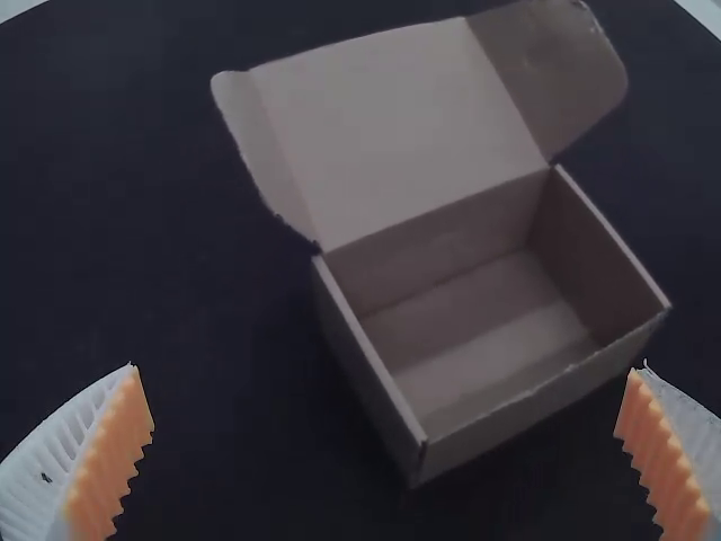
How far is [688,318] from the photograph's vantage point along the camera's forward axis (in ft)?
1.443

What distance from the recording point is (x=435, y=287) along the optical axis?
1.466ft

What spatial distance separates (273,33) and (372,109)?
12.64 inches

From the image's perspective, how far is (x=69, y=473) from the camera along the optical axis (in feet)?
0.318

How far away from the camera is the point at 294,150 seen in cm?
35.8

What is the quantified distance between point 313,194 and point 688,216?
0.345 metres

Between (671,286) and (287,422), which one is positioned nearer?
(287,422)

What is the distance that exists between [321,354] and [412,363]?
2.42 inches

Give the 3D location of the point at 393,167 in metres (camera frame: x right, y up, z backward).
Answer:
(0.003, 0.069, -0.369)

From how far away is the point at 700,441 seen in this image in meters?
0.104

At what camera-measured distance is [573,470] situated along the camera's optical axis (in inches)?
14.69

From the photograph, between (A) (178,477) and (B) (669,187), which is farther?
(B) (669,187)

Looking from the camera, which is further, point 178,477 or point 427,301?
point 427,301

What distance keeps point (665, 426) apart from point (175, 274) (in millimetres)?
399

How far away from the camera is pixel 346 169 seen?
362mm

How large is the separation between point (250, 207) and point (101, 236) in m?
0.130

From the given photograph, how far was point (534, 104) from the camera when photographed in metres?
0.386

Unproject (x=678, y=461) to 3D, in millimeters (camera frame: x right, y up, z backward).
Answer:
(55, -34, -102)

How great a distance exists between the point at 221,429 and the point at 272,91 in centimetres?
21.7

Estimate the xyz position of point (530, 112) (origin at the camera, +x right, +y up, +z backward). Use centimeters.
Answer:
(9.4, 11.2, -39.0)

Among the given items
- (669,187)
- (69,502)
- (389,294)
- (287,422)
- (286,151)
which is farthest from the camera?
(669,187)

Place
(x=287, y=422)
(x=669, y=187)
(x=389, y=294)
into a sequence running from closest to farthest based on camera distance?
(x=287, y=422), (x=389, y=294), (x=669, y=187)

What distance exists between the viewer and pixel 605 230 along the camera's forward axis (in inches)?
14.40
